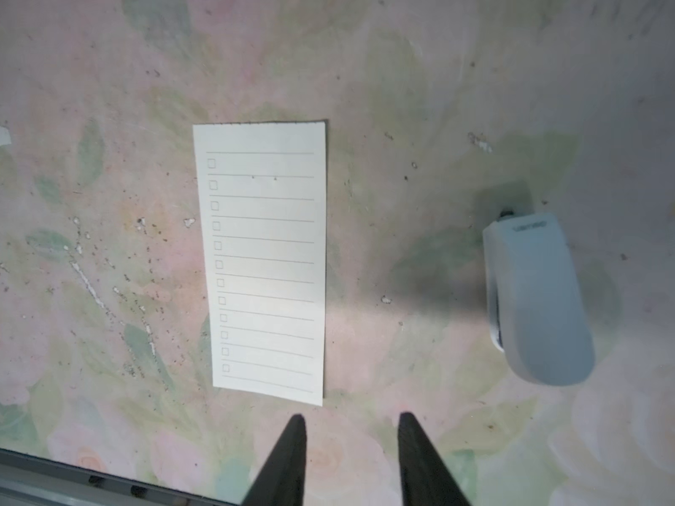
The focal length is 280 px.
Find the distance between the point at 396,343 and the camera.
approx. 14.6 centimeters
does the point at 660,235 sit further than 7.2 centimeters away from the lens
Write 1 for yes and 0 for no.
1
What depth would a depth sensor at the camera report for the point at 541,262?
approx. 9.7 centimeters
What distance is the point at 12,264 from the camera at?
approx. 19.6 centimeters
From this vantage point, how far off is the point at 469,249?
approx. 12.9 centimeters
